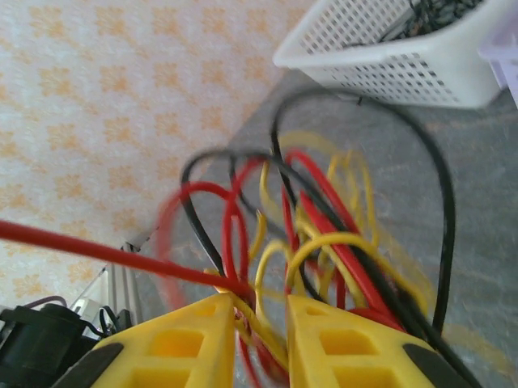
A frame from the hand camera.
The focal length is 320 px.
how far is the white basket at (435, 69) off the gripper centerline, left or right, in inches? right 5.2
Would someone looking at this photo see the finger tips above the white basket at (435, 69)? no
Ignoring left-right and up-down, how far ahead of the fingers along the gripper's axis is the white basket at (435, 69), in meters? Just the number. 0.189
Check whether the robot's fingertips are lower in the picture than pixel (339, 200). yes
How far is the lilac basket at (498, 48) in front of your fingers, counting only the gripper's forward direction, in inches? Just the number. 5.6
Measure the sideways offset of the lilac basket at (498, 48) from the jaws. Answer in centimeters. right 14.4
